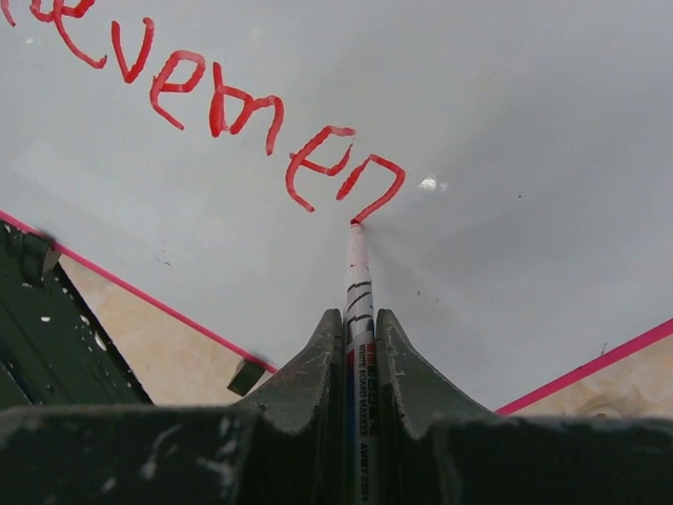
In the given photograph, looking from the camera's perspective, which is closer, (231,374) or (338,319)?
(338,319)

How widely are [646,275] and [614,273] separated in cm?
1.0

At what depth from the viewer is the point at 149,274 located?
0.271m

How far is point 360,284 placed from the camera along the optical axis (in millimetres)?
150

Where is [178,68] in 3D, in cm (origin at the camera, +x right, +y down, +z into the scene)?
(-5.7, -6.7, 17.2)

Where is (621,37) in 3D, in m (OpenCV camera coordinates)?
(0.074, -0.056, 0.112)

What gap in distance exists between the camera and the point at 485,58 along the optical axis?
128 mm

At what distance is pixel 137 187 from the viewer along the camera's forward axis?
8.83 inches

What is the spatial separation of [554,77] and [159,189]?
0.569ft

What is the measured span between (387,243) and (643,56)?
107 millimetres

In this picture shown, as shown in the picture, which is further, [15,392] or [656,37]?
[15,392]

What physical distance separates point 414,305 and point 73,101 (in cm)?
17.2

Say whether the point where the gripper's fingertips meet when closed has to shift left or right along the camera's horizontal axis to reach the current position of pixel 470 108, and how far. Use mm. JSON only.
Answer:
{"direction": "right", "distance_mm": 32}

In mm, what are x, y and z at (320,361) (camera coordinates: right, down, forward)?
(-3, 23, 97)

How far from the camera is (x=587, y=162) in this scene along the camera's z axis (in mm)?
135

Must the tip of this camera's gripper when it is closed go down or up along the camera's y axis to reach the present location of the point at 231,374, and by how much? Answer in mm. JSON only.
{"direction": "down", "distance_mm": 64}

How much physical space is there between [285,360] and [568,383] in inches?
6.22

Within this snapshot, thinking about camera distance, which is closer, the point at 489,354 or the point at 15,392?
the point at 489,354

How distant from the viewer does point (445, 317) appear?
0.658ft

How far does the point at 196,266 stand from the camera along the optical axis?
0.248 meters

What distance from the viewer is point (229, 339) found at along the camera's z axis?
0.934 feet

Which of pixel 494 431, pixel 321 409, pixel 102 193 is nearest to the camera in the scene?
pixel 494 431

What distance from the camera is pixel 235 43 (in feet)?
0.514

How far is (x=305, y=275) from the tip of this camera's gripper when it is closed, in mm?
75

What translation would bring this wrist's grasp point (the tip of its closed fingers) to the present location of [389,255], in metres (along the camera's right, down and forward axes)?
(0.013, -0.020, 0.042)

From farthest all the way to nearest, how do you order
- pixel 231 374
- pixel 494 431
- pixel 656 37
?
pixel 231 374, pixel 656 37, pixel 494 431

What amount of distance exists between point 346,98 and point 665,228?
113mm
